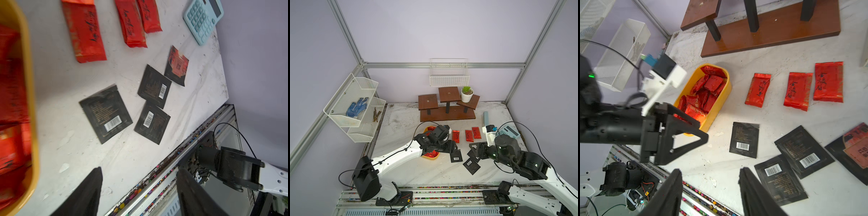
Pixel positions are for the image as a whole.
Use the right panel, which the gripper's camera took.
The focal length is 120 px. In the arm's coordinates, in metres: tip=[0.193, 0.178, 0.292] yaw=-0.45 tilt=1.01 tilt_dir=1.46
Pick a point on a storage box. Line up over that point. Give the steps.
Storage box: pixel (719, 104)
Spot straight below the gripper: (760, 172)
Offset right in the picture ~ -0.091 m
Offset up in the picture ~ 0.184 m
Picture right, in the arm's axes = (cos(yaw), sin(yaw)) = (cos(-0.45), sin(-0.45)) = (0.900, -0.435)
Picture up, in the arm's axes = (-sin(yaw), cos(yaw)) = (0.435, 0.900)
Move = offset right * picture right + offset up * picture up = -0.091 * (0.900, -0.435) + 0.184 * (0.435, 0.900) = (-0.002, 0.205) m
New position = tip + move = (0.193, 0.178) + (-0.002, 0.205) = (0.191, 0.383) m
Distance to move = sqrt((-0.002)**2 + 0.205**2) = 0.205 m
Already lined up (within 0.02 m)? 0.205 >= 0.02, so no
